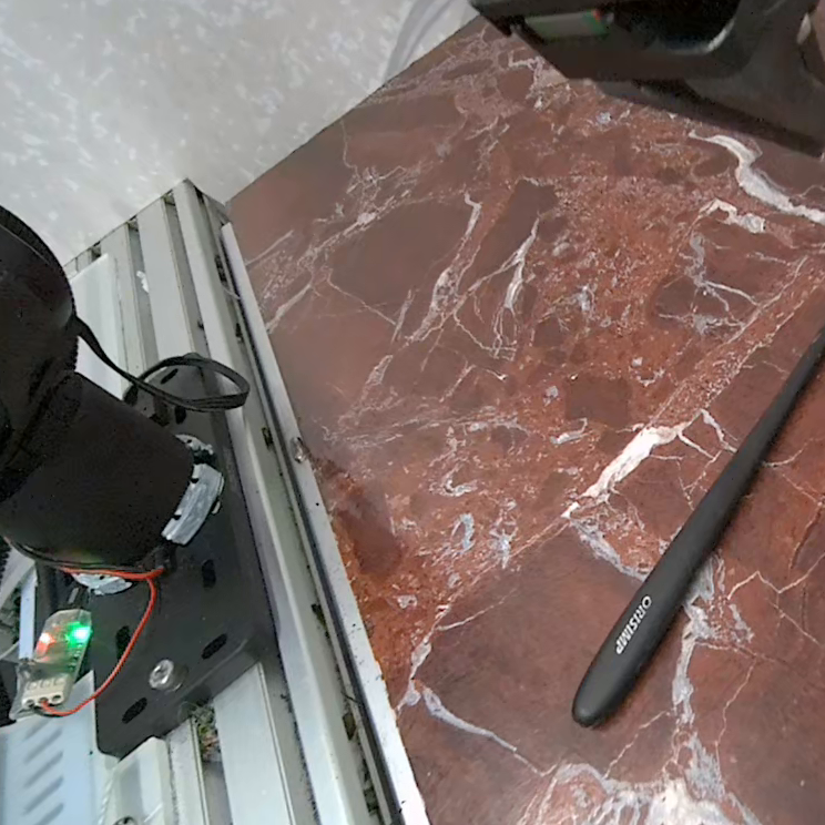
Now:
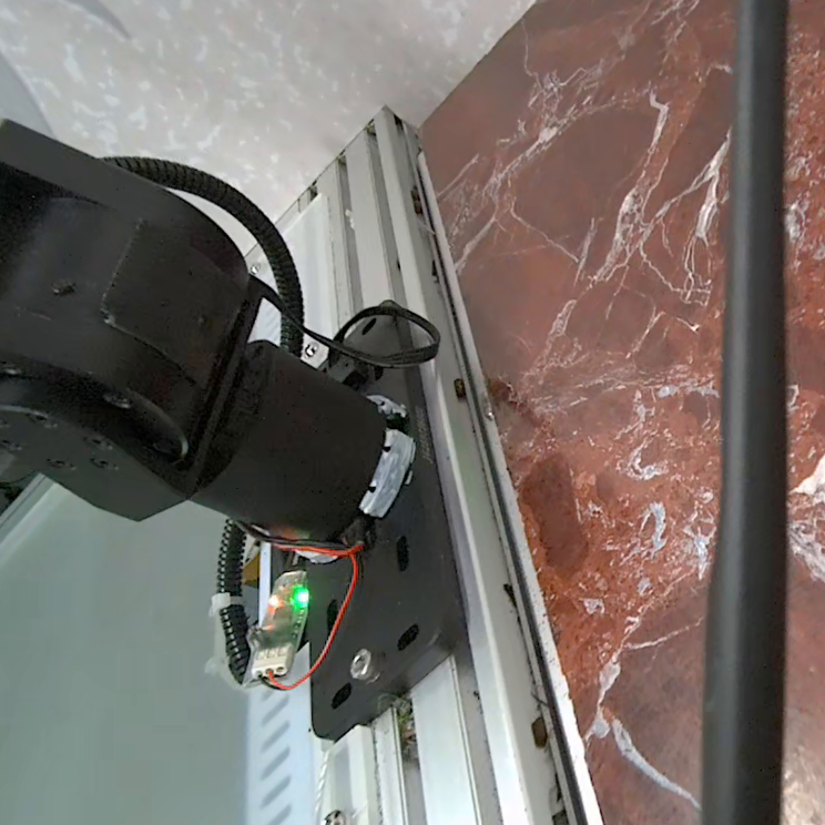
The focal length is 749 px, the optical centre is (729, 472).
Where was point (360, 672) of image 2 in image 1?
[160, 682]
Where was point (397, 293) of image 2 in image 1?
[200, 347]
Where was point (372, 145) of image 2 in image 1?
[170, 214]
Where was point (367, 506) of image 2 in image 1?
[170, 533]
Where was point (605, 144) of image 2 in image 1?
[422, 230]
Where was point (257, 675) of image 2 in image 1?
[26, 707]
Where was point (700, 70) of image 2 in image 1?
[509, 179]
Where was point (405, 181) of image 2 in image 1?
[207, 249]
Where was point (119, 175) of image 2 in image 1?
out of view
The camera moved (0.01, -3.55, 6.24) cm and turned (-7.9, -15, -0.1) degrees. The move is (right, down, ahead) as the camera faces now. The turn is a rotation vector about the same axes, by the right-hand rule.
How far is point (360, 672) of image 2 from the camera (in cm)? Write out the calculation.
Match in image 1: (160, 682)
Lens distortion: small, but non-square pixels can throw off triangulation
Estimated depth ≈ 26.2 cm
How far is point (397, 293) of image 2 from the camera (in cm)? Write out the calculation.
Match in image 1: (200, 347)
Lens distortion: small, but non-square pixels can throw off triangulation
Estimated depth ≈ 40.0 cm
